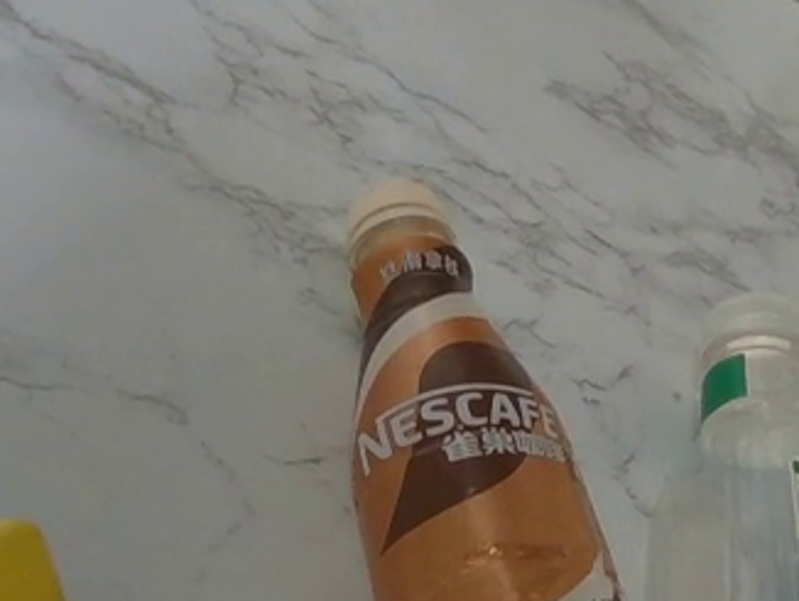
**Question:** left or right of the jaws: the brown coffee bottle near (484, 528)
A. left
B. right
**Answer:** A

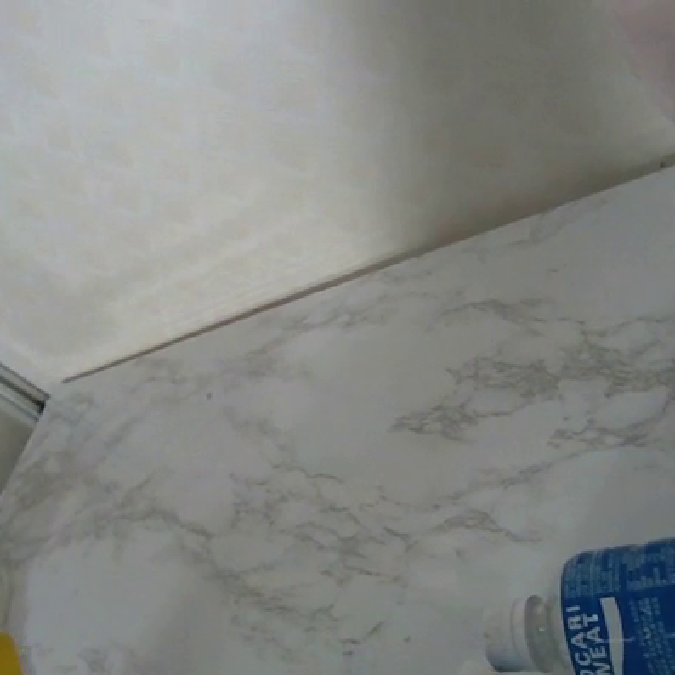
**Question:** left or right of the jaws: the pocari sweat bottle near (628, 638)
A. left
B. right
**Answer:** B

